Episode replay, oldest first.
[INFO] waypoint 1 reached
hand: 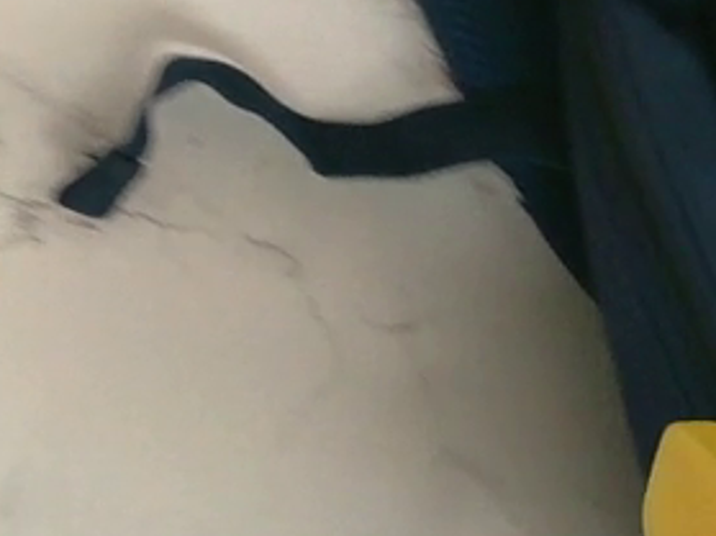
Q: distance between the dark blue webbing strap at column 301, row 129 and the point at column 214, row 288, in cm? 4.6 centimetres.
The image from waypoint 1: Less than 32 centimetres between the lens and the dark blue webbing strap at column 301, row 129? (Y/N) Y.
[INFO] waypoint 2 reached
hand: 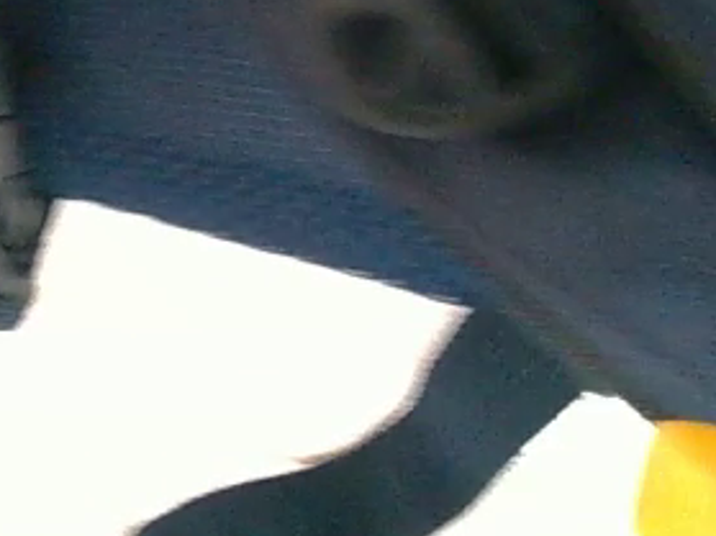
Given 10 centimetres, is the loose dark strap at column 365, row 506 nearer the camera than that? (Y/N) N.
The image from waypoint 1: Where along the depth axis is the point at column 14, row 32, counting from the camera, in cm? 22.1 centimetres.
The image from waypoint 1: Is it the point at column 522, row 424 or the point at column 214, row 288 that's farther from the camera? The point at column 522, row 424.
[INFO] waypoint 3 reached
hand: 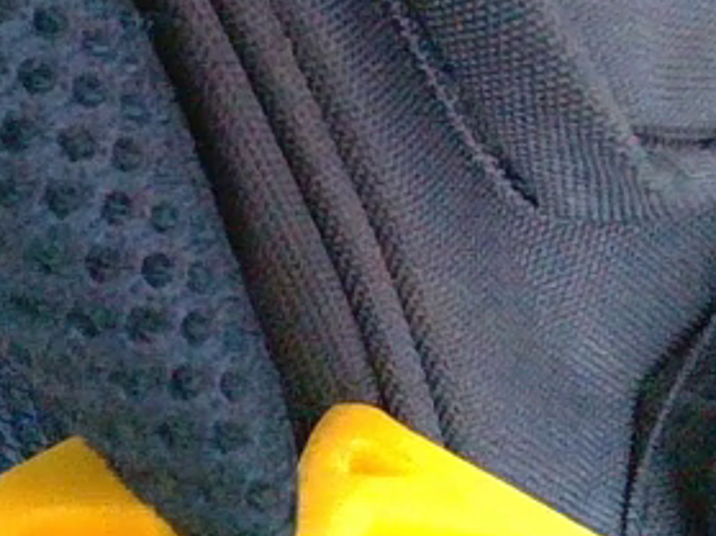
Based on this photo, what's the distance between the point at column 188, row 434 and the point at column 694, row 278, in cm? 9.7 centimetres.
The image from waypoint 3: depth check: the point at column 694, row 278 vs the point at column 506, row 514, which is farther The point at column 694, row 278.
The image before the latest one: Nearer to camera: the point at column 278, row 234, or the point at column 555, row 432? The point at column 278, row 234.
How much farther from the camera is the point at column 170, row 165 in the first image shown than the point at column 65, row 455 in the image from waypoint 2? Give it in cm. 4.8 centimetres.
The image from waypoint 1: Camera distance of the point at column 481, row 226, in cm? 28.4 centimetres.
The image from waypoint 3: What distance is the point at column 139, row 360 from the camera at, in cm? 6.7 centimetres.
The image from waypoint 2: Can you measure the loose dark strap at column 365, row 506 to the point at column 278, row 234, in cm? 5.5 centimetres.
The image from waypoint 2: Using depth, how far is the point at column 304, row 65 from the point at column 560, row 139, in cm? 2.7 centimetres.
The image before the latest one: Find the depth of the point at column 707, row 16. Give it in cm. 9.0 centimetres.
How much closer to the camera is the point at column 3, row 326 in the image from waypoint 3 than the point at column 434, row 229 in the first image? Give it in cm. 21.1 centimetres.
